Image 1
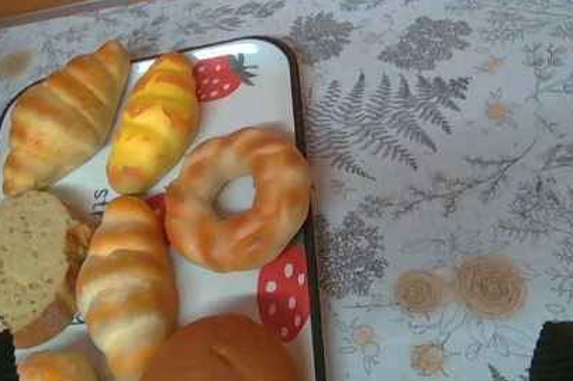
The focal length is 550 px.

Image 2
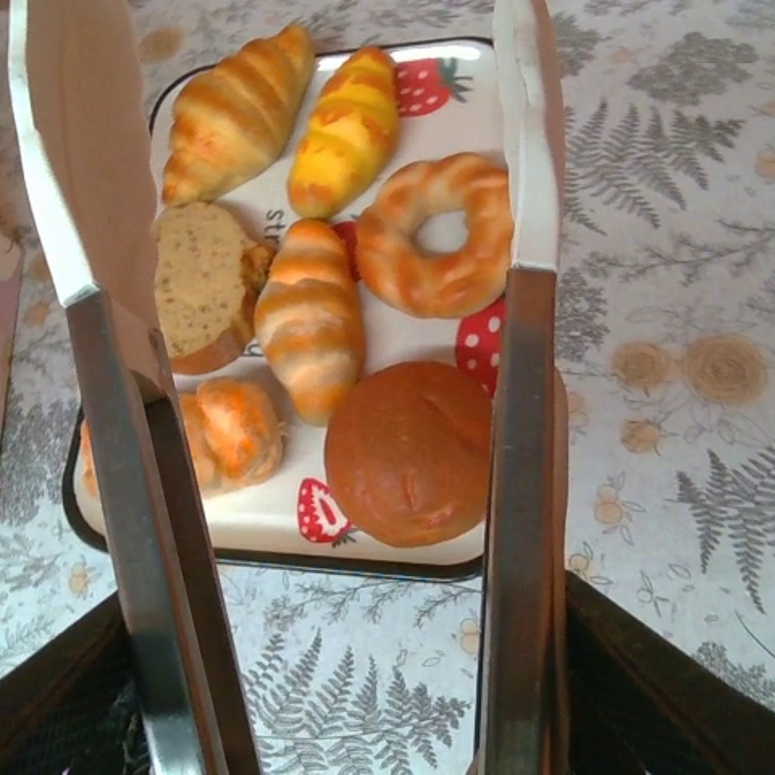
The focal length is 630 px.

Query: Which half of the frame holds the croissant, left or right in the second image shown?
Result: Left.
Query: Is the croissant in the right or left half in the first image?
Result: Left.
